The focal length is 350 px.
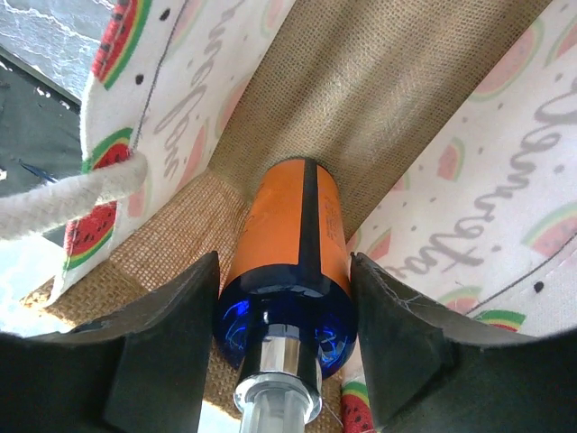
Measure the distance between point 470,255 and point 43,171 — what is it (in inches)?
11.36

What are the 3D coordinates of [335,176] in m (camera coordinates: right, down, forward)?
(0.032, -0.028, 0.239)

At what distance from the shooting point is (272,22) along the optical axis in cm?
19.3

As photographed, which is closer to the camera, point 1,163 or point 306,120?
point 306,120

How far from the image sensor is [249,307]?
11.8 centimetres

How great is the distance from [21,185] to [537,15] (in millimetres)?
355

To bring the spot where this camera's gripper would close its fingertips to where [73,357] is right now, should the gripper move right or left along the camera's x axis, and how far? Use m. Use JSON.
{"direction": "left", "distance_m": 0.018}

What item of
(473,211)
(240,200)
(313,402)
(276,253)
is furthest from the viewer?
(240,200)

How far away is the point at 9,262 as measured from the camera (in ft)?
1.008

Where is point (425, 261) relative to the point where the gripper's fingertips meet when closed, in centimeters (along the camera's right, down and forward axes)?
(7.7, 0.7, 4.3)

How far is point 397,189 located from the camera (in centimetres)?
23.7

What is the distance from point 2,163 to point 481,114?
0.329 metres

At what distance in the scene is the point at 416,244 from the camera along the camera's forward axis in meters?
0.203

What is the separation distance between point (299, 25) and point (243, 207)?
0.122m

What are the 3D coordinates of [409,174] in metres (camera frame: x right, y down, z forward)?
(0.080, -0.028, 0.232)

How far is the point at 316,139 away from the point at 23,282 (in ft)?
0.970

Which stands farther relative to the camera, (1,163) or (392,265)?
(1,163)

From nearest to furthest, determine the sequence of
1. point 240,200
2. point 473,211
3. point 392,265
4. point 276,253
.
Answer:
point 276,253 < point 473,211 < point 392,265 < point 240,200

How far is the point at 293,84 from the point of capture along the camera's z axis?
0.216 meters

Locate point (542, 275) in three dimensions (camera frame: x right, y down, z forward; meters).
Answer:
(0.102, 0.023, 0.140)

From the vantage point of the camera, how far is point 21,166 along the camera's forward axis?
0.258 metres

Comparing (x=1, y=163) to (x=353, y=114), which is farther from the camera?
(x=1, y=163)

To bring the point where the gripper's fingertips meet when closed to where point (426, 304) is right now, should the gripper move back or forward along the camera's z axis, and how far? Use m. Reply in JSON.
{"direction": "back", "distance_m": 0.055}

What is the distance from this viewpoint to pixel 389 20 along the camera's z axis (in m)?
0.193

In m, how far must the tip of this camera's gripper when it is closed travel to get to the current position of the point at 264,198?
0.048

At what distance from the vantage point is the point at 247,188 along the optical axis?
0.832 feet
